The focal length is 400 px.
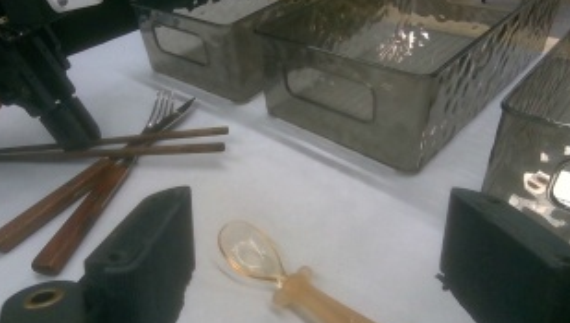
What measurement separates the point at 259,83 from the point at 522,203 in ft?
0.823

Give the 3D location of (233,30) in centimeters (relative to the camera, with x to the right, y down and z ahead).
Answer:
(-4.3, -10.9, 34.2)

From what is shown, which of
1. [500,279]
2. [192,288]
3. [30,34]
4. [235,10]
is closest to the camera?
[500,279]

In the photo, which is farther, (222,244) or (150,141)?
(150,141)

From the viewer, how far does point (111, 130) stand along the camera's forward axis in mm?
371

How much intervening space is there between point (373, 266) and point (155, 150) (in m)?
0.194

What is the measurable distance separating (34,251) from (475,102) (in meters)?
0.336

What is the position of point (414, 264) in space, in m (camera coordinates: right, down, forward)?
(0.073, 0.059, 0.225)

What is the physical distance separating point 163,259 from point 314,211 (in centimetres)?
19.6

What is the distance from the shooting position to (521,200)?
222 millimetres

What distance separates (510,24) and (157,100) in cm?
31.6

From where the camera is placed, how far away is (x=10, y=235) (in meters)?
0.261

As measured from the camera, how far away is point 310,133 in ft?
1.106

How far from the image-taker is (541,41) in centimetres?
39.4

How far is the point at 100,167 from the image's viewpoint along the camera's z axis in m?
0.309

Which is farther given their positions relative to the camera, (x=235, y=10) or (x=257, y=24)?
(x=235, y=10)

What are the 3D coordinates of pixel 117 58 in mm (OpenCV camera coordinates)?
(-209, -128, 504)

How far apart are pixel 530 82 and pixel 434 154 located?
0.080 meters

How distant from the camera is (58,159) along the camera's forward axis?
0.340m

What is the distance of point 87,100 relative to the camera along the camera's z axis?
1.386ft

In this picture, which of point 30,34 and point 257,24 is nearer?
point 30,34

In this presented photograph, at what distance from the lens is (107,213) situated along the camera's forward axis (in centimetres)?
28.2

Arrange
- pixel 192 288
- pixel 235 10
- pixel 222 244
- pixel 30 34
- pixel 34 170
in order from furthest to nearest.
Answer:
pixel 235 10
pixel 34 170
pixel 30 34
pixel 222 244
pixel 192 288
